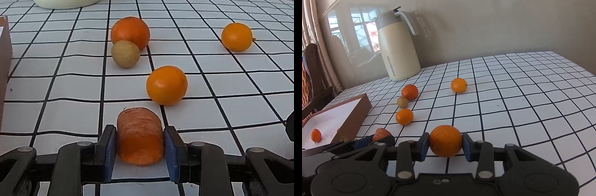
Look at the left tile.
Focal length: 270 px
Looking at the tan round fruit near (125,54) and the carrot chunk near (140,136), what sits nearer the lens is the carrot chunk.
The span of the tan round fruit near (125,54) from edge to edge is 27mm.
